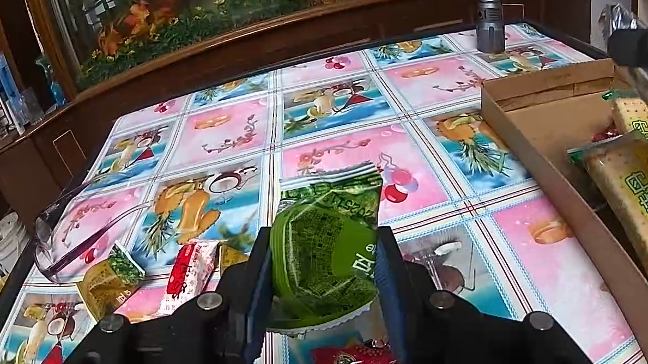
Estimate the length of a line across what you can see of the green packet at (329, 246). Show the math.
True size ≈ 3.4 cm
Endpoints: (271, 244), (374, 249)
Apparent size = √((374 − 271)² + (249 − 244)²) = 103 px
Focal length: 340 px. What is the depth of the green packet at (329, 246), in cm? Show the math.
Depth = focal length × true size ÷ apparent size = 340 × 3.4 ÷ 103 = 11.2 cm
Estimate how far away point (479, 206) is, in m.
0.220
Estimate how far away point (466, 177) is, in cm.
24.9
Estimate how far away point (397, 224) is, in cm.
22.8
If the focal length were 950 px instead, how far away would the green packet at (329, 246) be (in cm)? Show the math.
Depth = focal length × true size ÷ apparent size = 950 × 3.4 ÷ 103 = 31.4 cm
